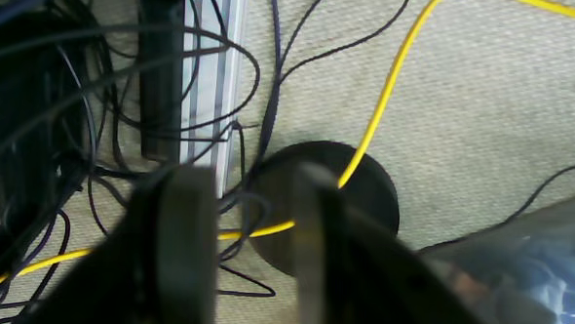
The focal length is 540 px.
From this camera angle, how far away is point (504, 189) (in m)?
0.732

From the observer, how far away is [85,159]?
0.717m

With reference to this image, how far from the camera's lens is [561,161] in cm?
70.7

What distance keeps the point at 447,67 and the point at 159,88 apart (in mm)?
343

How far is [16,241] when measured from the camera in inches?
23.77

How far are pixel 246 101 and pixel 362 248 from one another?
610 mm

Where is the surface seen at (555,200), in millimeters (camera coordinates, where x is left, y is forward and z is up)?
(-353, 732, -54)

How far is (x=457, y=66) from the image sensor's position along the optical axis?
66.1 centimetres

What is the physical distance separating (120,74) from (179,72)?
0.090 metres

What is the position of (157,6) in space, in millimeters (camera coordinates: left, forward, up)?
(149, 623, 173)

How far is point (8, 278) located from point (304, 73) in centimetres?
41.5

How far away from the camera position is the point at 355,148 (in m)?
0.713

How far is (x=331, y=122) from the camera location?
0.704 metres

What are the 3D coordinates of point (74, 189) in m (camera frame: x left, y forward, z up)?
(0.294, 0.717, -0.038)

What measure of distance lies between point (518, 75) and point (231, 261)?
0.464 meters

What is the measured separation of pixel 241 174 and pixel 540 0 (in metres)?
0.403

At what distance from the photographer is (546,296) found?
2.112 ft

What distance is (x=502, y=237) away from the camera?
737 mm
